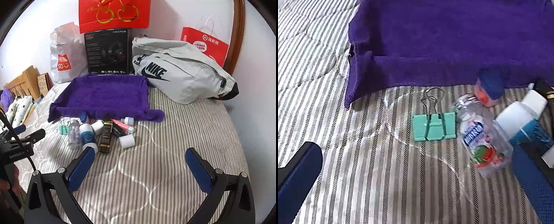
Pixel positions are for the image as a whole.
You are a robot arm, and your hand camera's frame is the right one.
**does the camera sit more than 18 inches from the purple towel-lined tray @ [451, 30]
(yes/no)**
No

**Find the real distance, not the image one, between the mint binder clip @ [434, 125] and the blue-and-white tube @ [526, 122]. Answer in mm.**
91 millimeters

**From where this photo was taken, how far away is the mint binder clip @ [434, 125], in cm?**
22 centimeters

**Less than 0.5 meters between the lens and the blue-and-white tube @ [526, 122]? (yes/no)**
Yes

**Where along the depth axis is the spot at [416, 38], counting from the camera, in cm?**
30 centimeters

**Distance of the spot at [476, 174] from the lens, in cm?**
21 centimeters

